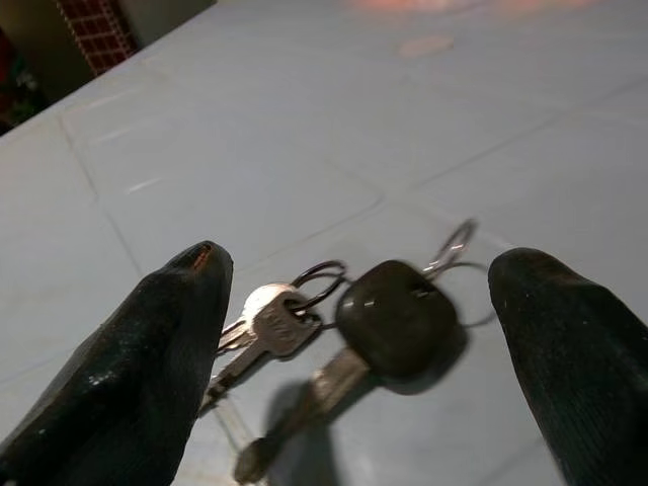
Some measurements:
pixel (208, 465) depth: 4 inches.
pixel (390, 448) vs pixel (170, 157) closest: Pixel (390, 448).
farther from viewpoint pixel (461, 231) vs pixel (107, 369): Pixel (461, 231).
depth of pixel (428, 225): 7 inches.
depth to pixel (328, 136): 10 inches.
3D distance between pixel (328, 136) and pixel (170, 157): 4 inches.
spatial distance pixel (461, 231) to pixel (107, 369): 5 inches.
